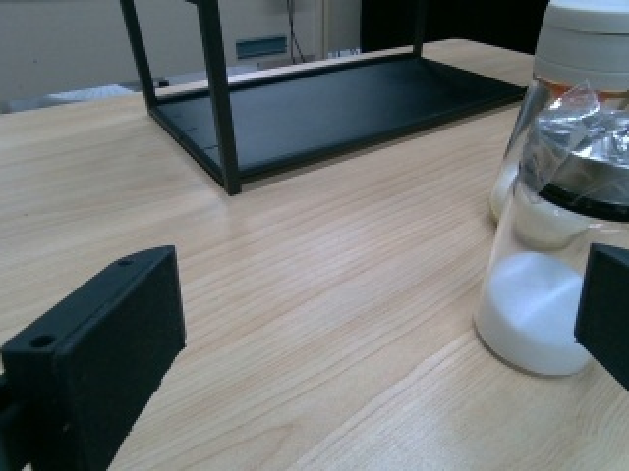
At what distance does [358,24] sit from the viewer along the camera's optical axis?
1782 mm

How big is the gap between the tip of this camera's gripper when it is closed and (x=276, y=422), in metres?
0.111

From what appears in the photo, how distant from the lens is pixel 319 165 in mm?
379

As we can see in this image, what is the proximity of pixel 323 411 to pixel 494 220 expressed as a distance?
7.65 inches

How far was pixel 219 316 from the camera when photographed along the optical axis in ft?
0.778

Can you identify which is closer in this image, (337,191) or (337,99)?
(337,191)

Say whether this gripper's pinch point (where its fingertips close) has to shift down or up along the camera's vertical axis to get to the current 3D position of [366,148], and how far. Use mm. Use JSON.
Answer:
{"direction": "up", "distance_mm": 91}

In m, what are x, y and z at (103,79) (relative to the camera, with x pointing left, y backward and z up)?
(0.698, -1.441, 0.518)

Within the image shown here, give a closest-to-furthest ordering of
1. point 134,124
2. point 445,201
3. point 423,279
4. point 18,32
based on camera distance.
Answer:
1. point 423,279
2. point 445,201
3. point 134,124
4. point 18,32

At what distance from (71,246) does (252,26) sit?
149.3 centimetres

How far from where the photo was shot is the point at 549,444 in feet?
0.576

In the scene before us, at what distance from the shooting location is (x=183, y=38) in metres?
1.465

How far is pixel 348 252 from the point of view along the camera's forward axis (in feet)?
0.918

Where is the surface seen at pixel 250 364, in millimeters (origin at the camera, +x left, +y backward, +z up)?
(31, -213, -64)

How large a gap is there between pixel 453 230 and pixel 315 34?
1.632m

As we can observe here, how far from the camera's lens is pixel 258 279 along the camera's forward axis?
10.26 inches

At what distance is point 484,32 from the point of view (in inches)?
44.91

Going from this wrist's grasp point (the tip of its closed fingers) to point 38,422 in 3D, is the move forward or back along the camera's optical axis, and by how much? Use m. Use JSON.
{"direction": "back", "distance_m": 0.052}

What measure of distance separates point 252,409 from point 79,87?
1.542m

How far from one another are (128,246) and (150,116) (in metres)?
0.243

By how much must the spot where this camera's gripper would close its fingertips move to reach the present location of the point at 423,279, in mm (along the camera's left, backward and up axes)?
(-52, -146, -19)

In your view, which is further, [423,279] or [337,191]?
[337,191]

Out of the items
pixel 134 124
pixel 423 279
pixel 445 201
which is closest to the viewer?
pixel 423 279

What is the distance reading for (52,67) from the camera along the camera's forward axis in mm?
1357

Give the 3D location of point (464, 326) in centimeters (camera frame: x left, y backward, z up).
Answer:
(-8.2, -22.8, -5.0)

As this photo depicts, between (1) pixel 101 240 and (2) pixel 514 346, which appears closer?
(2) pixel 514 346

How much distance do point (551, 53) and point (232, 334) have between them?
0.735 feet
